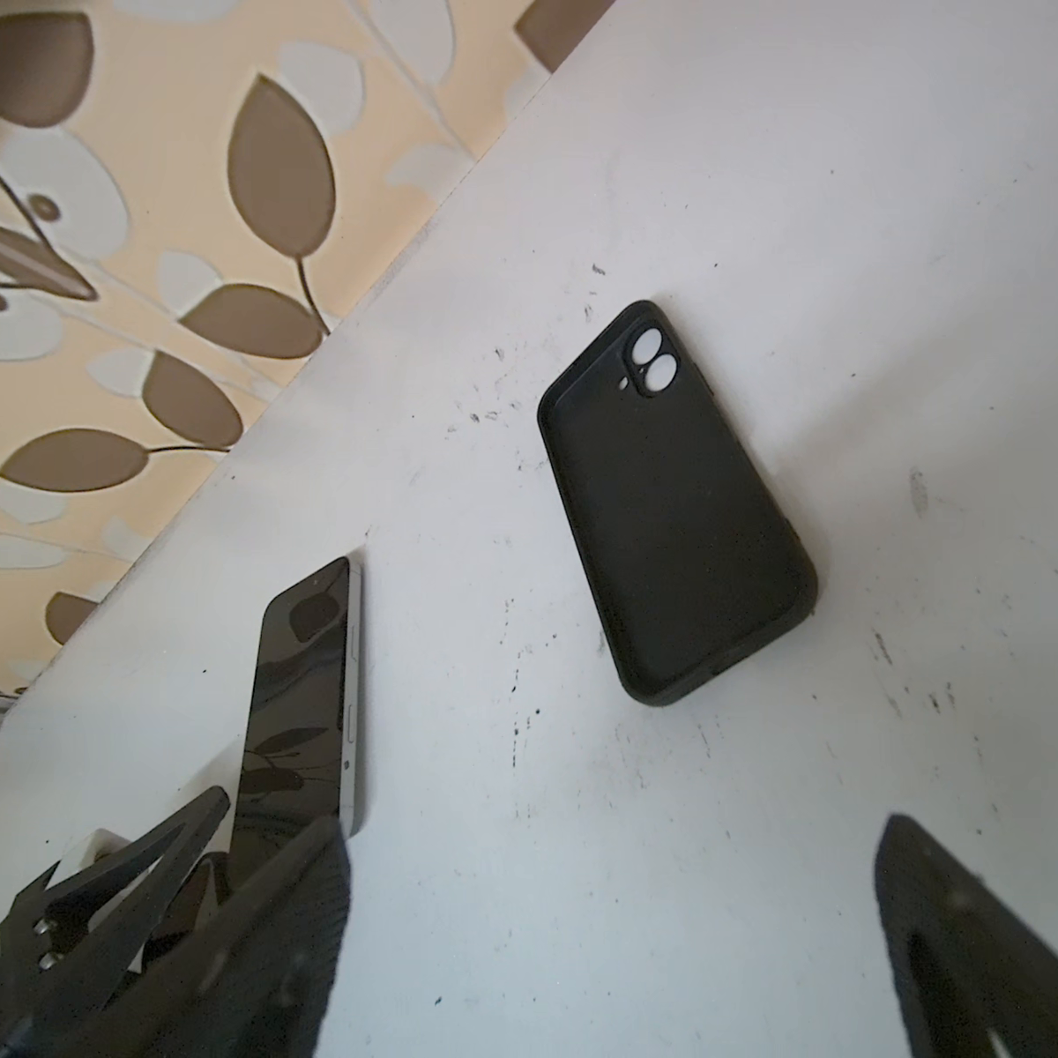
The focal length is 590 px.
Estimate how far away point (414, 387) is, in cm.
37.8
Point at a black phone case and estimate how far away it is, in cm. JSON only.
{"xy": [698, 570], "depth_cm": 20.4}
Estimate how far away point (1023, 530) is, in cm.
15.7
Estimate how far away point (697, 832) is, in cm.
18.0
